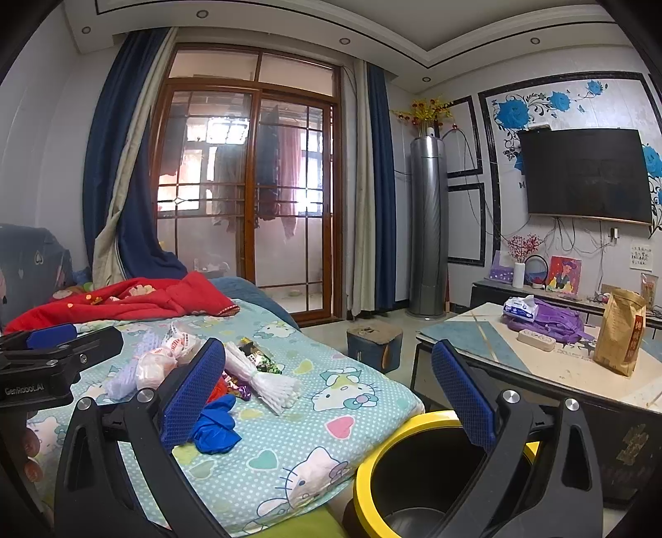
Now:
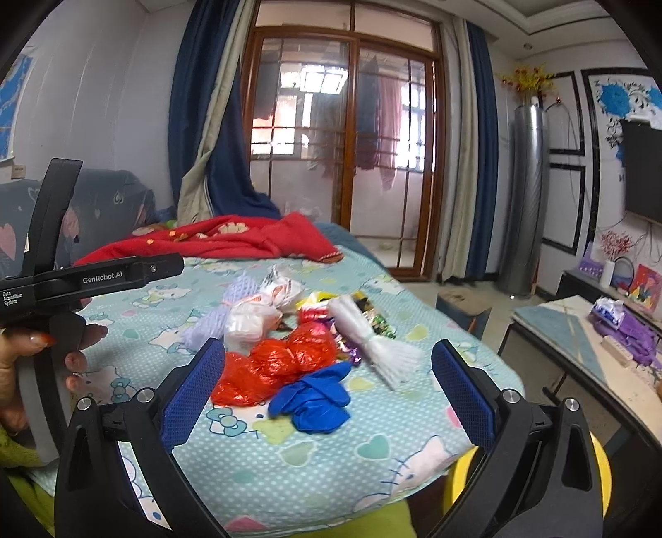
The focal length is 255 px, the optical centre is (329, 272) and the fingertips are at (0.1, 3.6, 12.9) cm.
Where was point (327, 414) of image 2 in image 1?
[218, 435]
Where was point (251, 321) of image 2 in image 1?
[154, 369]
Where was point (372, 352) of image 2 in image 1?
[257, 386]
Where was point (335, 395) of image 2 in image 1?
[222, 420]
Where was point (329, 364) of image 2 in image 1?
[217, 398]
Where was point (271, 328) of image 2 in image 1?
[170, 374]
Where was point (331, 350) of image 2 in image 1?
[220, 387]
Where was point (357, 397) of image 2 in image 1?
[247, 423]
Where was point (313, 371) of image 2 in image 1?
[205, 404]
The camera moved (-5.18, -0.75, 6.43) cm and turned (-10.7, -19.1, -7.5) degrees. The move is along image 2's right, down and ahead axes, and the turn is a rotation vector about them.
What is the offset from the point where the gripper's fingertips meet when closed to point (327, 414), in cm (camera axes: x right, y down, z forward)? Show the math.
Same point in image 1: (218, 435)
Lens distortion: too large to triangulate
Depth by eye ≈ 19.1 cm
Right of the camera ≈ -0.1 cm
Down from the camera ≈ 12.0 cm
From the fingertips = (right, down, depth) - fingertips = (-0.1, 12.0, 19.1) - (0.1, 3.6, 12.9) = (-0.2, 8.4, 6.2) cm
Between the fingers? no
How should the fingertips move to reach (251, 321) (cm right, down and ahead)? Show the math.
Same point in image 1: (154, 369)
Lens distortion: too large to triangulate
Depth by eye ≈ 26.2 cm
Right of the camera ≈ -8.4 cm
Down from the camera ≈ 5.3 cm
From the fingertips = (right, down, depth) - fingertips = (-8.4, 5.3, 26.2) - (0.1, 3.6, 12.9) = (-8.5, 1.7, 13.3) cm
Between the fingers? no
